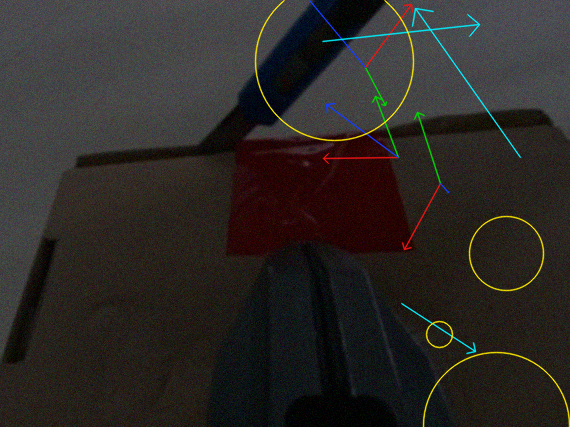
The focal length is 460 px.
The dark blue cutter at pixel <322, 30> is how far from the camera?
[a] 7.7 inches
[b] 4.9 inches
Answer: [b] 4.9 inches
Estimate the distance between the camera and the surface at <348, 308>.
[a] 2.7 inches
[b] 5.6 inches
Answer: [a] 2.7 inches
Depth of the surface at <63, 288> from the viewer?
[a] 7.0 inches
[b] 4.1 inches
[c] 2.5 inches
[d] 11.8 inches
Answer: [b] 4.1 inches
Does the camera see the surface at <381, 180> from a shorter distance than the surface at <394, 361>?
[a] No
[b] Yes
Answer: [a] No
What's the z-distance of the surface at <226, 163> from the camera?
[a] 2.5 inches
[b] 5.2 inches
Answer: [b] 5.2 inches
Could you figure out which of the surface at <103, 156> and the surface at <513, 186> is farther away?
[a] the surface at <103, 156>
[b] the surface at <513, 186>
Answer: [a] the surface at <103, 156>
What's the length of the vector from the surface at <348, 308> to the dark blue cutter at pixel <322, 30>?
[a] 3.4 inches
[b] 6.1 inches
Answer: [a] 3.4 inches
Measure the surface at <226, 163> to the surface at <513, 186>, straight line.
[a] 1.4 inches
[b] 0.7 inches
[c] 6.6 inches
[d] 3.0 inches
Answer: [d] 3.0 inches
